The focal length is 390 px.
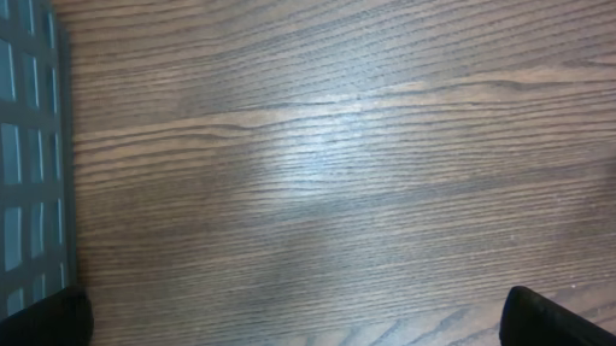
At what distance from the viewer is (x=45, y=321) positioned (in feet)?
0.236

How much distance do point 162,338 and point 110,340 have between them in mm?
35

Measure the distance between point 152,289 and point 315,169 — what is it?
0.137 meters

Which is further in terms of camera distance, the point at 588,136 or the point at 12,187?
the point at 588,136

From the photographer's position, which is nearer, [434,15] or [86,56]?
[86,56]

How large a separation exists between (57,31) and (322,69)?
0.167 meters

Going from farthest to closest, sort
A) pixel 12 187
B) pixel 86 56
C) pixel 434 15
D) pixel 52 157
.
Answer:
pixel 434 15 → pixel 86 56 → pixel 52 157 → pixel 12 187

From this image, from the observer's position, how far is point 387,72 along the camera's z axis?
0.899 ft

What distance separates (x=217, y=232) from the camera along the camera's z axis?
264mm

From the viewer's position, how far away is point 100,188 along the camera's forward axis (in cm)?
25.5

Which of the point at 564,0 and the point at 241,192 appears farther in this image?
the point at 564,0

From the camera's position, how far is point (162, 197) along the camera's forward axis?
0.260 meters

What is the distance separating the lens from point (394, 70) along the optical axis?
27.4cm

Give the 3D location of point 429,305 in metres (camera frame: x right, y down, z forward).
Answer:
(0.086, 0.094, 0.281)

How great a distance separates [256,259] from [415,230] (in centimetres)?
11.3

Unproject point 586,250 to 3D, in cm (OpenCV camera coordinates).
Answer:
(20.2, 5.6, 29.2)

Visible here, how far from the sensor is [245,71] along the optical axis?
0.264 metres

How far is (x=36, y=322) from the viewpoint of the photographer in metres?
0.071

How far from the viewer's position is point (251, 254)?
10.51 inches

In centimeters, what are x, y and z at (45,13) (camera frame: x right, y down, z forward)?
(-14.7, -8.9, 20.9)

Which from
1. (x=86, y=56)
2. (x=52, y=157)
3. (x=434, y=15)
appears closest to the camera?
(x=52, y=157)

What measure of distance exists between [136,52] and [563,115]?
30.3 cm
